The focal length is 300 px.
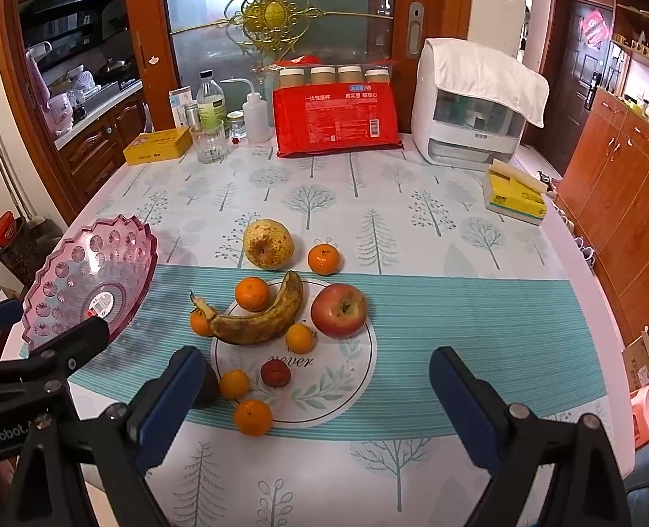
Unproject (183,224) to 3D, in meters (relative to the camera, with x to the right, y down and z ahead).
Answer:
(-0.255, -0.071, 0.489)

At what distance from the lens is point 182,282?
406 mm

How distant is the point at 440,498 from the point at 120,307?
1.631 ft

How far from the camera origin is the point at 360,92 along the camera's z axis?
566 mm

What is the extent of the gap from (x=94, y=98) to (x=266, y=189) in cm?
152.2

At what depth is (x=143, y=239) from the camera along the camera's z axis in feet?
1.268

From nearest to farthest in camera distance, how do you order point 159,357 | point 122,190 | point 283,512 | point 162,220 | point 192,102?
1. point 283,512
2. point 159,357
3. point 162,220
4. point 122,190
5. point 192,102

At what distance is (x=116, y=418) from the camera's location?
6.3 centimetres

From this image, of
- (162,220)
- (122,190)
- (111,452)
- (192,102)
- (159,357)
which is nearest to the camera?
(111,452)

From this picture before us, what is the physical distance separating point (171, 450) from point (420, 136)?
0.740 meters

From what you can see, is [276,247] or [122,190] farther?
[122,190]

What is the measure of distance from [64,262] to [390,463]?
1.894ft

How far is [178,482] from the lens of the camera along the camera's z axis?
226 millimetres

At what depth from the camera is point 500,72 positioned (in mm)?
430

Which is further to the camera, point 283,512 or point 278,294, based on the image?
point 278,294

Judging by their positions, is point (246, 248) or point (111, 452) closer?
point (111, 452)

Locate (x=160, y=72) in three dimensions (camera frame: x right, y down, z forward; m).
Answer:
(-0.469, -0.556, 0.622)

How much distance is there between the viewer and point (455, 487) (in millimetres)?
229

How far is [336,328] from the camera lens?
0.322 metres

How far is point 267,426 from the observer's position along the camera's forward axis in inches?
10.38

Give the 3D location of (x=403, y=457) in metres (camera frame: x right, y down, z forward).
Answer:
(0.087, 0.208, 0.259)

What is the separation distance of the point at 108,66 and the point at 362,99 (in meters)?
1.998

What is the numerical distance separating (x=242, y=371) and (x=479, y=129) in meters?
0.642
